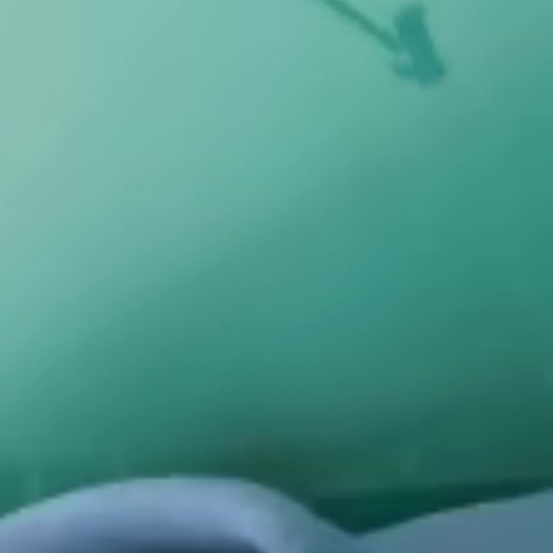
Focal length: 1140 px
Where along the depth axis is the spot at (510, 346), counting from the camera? 10.4 inches.
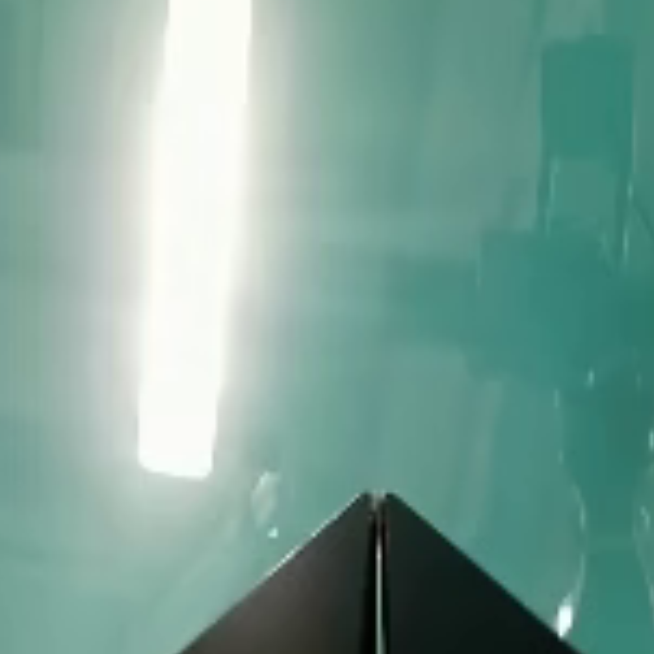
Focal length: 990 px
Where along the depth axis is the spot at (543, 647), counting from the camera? 4.3 inches.
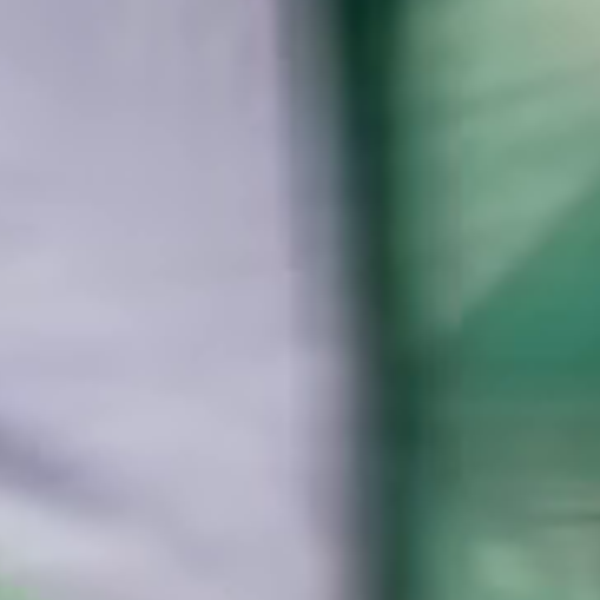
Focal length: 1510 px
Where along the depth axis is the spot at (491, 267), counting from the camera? 6.3 inches.
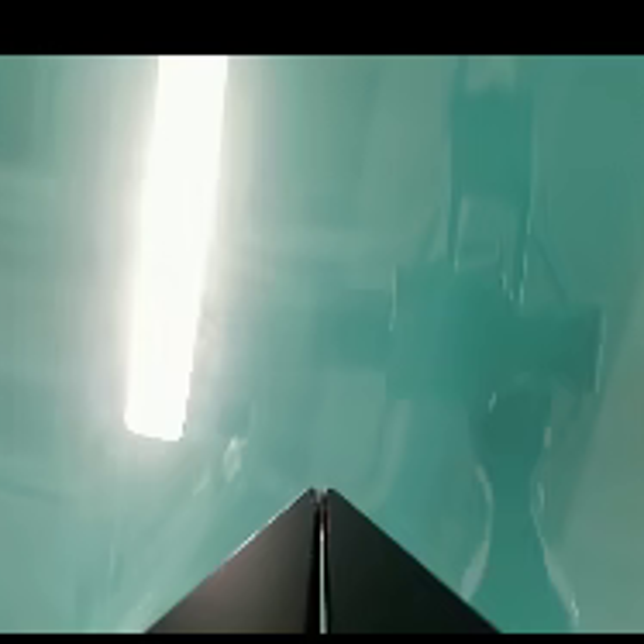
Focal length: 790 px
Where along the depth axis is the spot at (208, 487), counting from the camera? 10.4 inches.
